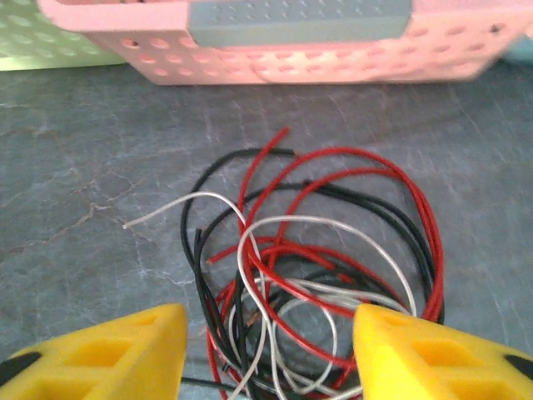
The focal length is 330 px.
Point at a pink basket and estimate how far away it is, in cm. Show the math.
Pixel: (332, 58)
Edges: (94, 42), (515, 42)
Size in pixels = 515 - 94 = 421 px
True size: about 19.3 cm
Distance = focal length * true size / size in pixels = 330 * 19.3 / 421 = 15.1 cm
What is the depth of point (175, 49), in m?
0.157
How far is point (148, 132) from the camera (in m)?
0.207
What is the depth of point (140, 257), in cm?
19.9
